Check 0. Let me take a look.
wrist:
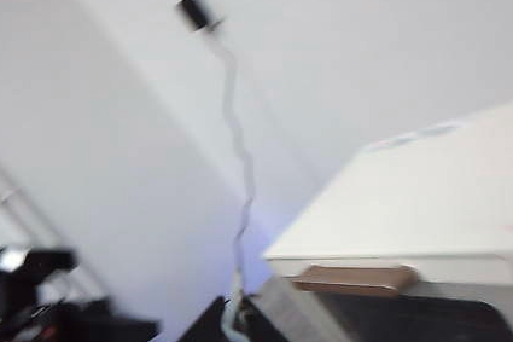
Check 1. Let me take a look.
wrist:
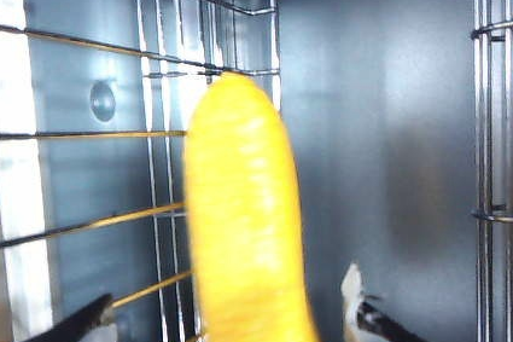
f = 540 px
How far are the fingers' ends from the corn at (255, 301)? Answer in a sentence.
I estimate 0.8 cm.
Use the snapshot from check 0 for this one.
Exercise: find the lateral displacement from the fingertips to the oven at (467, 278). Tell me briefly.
15.2 cm right, approximately.
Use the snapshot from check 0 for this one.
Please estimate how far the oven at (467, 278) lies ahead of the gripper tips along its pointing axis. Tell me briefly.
19.8 cm forward.
